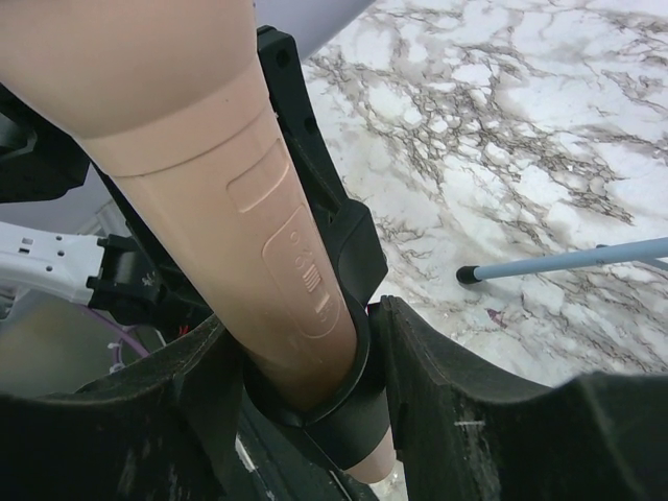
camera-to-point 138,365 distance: 3.4in
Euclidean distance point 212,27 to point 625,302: 17.7in
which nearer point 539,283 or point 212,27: point 212,27
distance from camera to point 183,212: 3.1in
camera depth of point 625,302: 15.4in
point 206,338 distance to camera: 4.0in
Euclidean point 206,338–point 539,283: 15.9in
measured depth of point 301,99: 7.7in
